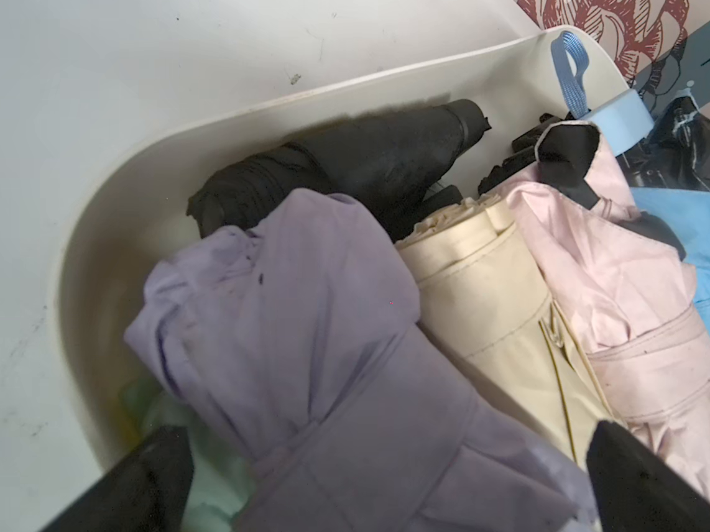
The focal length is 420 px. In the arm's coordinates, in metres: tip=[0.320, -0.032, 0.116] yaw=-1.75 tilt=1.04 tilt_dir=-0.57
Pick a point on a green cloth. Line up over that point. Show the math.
Green cloth: pixel (221, 483)
Going straight down, the gripper lands at: (371, 440)
Gap right in the picture ≈ -0.022 m
Gap up in the picture ≈ -0.011 m
Picture right, in the arm's axes = (cos(yaw), sin(yaw)) = (cos(-1.75), sin(-1.75)) = (-0.178, -0.984)
Picture up, in the arm's axes = (-sin(yaw), cos(yaw)) = (0.984, -0.178)
Move = gap right × picture right + gap up × picture up = -0.022 × (-0.178, -0.984) + (-0.011) × (0.984, -0.178) = (-0.007, 0.024) m
Target = tip + move = (0.320, -0.032) + (-0.007, 0.024) = (0.313, -0.008) m
Distance to move = √((-0.007)² + 0.024²) = 0.025 m
Lined up before the move (within 0.02 m)? 0.025 ≥ 0.02, so no
